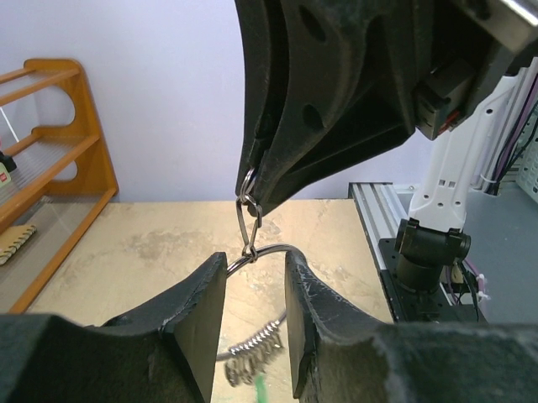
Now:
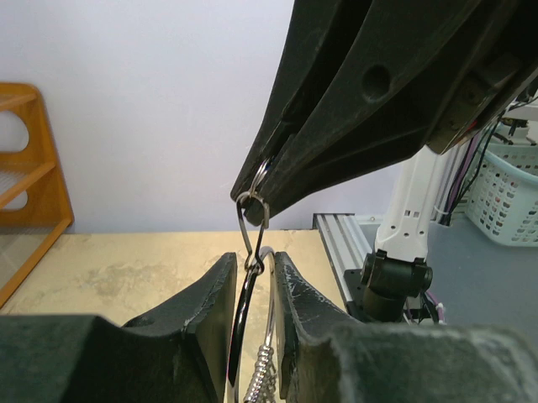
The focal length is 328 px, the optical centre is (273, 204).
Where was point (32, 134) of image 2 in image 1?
[77, 108]
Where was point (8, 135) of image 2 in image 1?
[57, 110]
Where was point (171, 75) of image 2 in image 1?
[203, 43]
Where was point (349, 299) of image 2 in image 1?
[383, 267]
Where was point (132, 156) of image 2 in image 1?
[169, 127]
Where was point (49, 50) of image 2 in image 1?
[88, 24]
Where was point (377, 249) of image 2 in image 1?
[410, 218]
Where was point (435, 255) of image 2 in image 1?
[478, 225]
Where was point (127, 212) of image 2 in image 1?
[166, 182]
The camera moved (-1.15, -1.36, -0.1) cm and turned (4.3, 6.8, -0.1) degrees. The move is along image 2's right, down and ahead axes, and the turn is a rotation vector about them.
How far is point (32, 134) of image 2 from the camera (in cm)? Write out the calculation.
Match in image 1: (77, 108)
Lens distortion: small
Corrected for the turn = (77, 108) rotated by (-4.3, -6.8, 0.1) degrees = (25, 127)
Disparity in x = 25 − 32 = -7 px, too small to triangulate
Estimated depth ≈ 62.9 cm
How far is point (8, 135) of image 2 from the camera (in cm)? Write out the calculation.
Match in image 1: (57, 110)
Lens distortion: small
Corrected for the turn = (57, 110) rotated by (-4.3, -6.8, 0.1) degrees = (1, 128)
Disparity in x = 1 − 8 = -7 px, too small to triangulate
Estimated depth ≈ 63.4 cm
